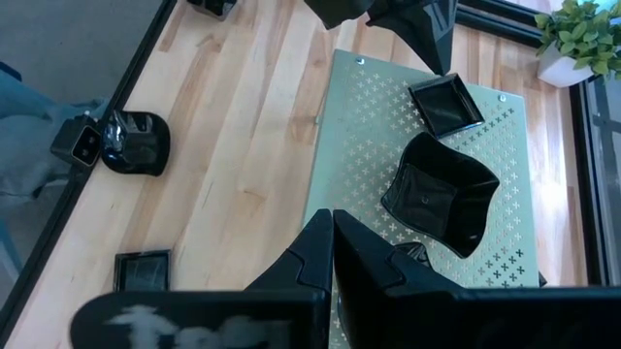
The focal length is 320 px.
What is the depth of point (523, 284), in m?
0.292
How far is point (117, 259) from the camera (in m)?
0.369
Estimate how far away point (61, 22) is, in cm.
132.2
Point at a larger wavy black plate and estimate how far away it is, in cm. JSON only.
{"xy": [438, 194], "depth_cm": 30.2}
